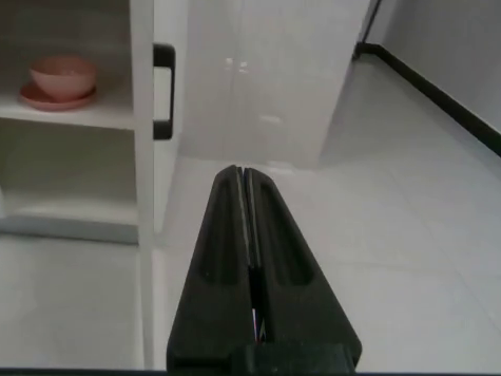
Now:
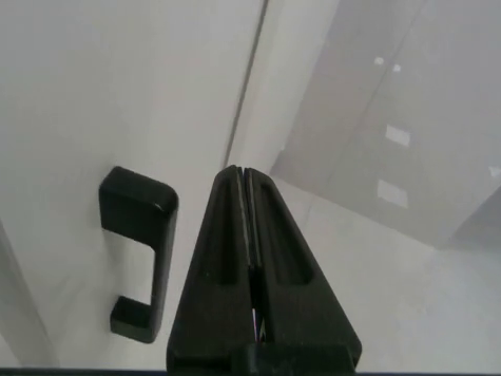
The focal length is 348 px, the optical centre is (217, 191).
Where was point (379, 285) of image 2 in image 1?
hidden
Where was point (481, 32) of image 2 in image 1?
out of view
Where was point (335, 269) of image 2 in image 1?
hidden
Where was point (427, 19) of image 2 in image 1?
out of view
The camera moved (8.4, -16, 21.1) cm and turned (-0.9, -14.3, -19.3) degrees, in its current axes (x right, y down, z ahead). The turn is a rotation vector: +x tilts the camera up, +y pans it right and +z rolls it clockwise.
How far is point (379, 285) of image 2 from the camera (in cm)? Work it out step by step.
Same point in image 1: hidden, so can't triangulate
Estimated depth ≈ 100.1 cm
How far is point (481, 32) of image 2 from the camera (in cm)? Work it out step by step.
Same point in image 1: out of view, so can't triangulate
Estimated depth ≈ 77.8 cm
